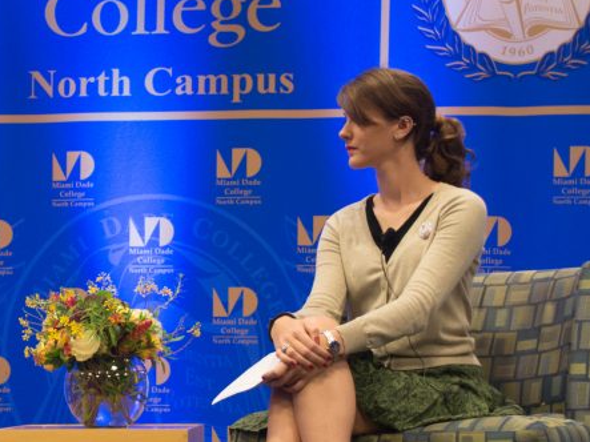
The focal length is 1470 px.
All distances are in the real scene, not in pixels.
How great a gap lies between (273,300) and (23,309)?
85cm

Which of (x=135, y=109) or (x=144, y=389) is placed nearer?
(x=144, y=389)

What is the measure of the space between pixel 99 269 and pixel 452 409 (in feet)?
6.61

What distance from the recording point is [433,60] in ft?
16.3

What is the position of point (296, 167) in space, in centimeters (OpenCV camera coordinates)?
(0, -18, 494)

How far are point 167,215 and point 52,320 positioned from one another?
148 centimetres

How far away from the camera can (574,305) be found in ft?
11.1

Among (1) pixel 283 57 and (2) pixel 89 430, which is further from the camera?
(1) pixel 283 57

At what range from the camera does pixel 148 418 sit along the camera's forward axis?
484 cm

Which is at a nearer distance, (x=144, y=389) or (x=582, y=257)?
(x=144, y=389)

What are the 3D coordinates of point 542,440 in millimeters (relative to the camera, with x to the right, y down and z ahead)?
(490, 437, 2982)

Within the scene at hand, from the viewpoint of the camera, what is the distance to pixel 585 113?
16.2 feet

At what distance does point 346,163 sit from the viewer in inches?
195

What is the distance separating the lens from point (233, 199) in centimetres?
493

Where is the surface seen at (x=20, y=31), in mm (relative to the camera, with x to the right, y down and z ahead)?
(-944, -656, 4999)

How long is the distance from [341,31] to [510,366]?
5.79 feet

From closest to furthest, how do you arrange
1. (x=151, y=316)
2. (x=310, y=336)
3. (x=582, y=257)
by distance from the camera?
1. (x=310, y=336)
2. (x=151, y=316)
3. (x=582, y=257)

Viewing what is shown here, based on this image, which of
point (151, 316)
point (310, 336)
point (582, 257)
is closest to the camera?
point (310, 336)

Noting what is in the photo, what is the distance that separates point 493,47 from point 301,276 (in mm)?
988

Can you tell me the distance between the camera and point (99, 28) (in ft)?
16.4

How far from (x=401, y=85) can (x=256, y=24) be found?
5.62 feet

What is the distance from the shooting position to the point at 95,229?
4.93 metres

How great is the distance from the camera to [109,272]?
4.90 meters
